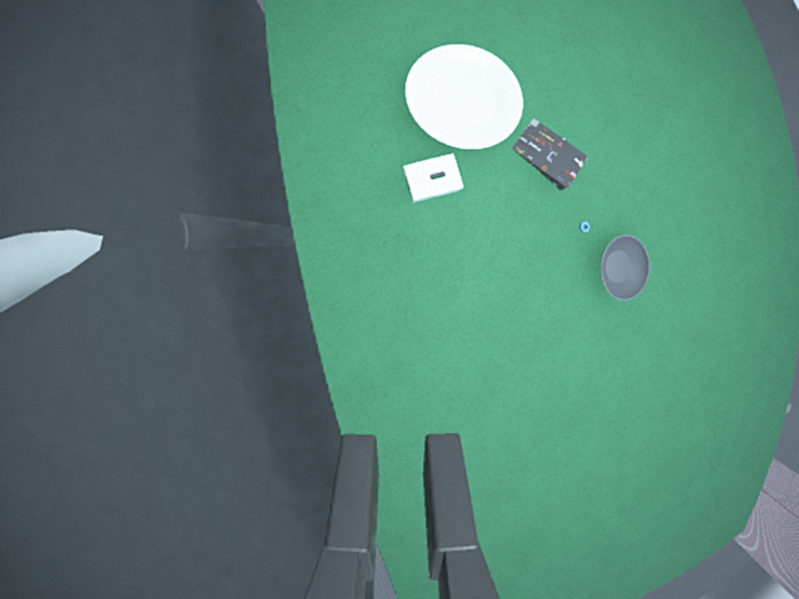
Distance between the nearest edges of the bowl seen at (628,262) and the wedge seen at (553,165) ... 0.10 m
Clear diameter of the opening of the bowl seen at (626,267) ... 0.09 m
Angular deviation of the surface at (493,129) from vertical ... 65 deg
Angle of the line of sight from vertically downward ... 9 deg
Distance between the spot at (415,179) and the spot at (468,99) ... 0.14 m
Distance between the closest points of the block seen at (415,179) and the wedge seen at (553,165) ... 0.09 m
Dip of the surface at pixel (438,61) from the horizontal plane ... 24 deg
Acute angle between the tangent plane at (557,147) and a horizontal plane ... 14 deg
